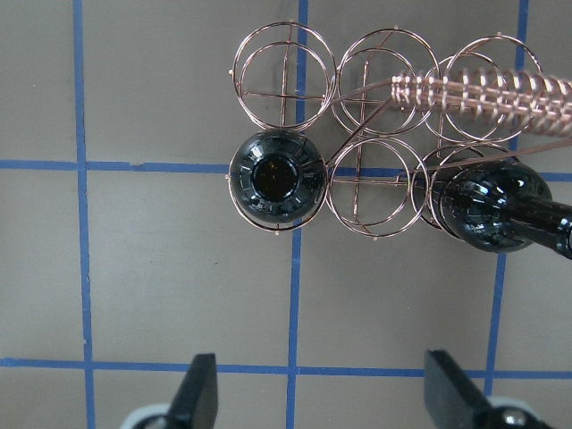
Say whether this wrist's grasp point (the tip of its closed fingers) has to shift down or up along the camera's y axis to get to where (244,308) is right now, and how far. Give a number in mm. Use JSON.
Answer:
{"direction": "down", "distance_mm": 54}

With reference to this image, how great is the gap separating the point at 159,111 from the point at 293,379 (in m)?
0.349

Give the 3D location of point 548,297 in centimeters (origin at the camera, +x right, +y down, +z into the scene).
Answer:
(30.2, 10.0, 48.4)

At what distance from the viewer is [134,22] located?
0.443 m

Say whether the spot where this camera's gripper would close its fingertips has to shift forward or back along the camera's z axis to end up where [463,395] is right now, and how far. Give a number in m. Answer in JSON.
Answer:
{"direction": "back", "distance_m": 0.043}

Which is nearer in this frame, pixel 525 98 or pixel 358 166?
pixel 525 98

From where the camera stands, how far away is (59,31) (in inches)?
17.49

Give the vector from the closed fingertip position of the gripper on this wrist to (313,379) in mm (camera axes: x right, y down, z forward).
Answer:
(16, 142, 338)

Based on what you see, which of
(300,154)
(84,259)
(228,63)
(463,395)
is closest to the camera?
(463,395)

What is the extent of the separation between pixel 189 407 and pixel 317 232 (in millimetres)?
367

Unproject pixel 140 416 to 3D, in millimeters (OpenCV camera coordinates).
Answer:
(-184, 250, 504)

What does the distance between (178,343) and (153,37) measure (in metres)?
0.349

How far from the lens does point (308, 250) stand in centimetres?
47.7

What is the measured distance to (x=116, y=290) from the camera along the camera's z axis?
1.585 feet

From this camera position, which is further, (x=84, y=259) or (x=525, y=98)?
(x=84, y=259)

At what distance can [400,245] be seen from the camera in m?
0.476

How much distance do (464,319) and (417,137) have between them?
22.2cm

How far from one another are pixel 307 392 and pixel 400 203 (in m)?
0.254

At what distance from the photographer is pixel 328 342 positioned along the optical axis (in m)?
0.491

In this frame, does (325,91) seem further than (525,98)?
Yes

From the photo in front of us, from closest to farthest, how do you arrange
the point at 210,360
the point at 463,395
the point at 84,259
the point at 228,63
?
the point at 463,395 < the point at 210,360 < the point at 228,63 < the point at 84,259

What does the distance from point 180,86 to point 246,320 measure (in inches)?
10.91

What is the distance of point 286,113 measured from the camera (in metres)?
0.456

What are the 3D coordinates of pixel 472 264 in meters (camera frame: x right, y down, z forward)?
(0.210, 0.061, 0.478)

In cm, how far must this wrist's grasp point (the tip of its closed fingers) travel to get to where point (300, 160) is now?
16.6

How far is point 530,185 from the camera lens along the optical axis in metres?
0.292

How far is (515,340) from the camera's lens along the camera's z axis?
0.491m
